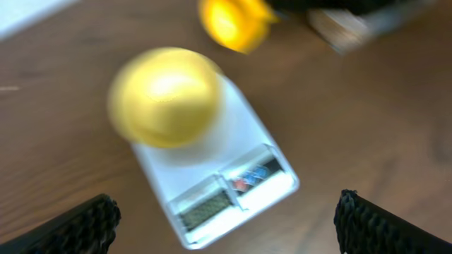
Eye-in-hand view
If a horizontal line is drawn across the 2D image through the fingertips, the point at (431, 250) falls below it.
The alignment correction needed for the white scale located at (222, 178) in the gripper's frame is 1 cm left and 11 cm down.
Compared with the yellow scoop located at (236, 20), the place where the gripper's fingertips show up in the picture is lower.
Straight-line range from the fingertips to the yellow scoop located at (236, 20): 21 cm.
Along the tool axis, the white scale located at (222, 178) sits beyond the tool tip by 15 cm.
